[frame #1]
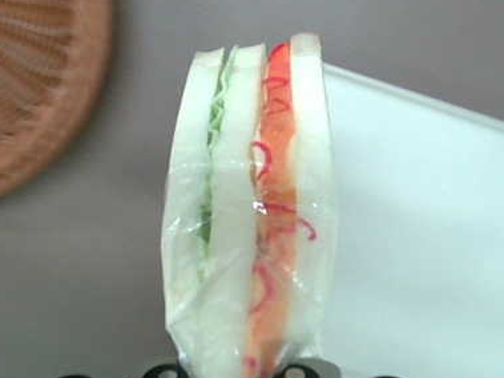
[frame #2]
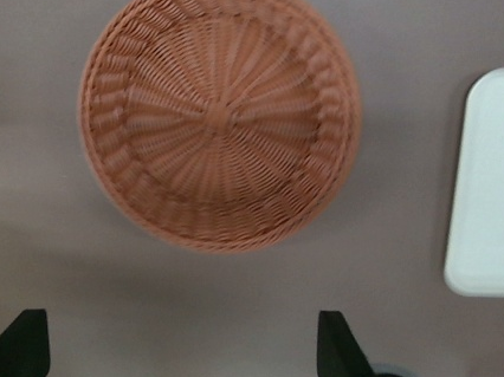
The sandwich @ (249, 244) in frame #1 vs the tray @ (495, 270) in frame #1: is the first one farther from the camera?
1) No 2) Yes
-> 1)
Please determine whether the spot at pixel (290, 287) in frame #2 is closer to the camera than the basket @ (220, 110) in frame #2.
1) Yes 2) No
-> 2)
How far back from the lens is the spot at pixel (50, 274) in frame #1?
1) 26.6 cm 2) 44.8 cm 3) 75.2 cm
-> 2)
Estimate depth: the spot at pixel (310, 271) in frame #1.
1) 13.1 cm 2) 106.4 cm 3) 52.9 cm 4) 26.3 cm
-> 1)
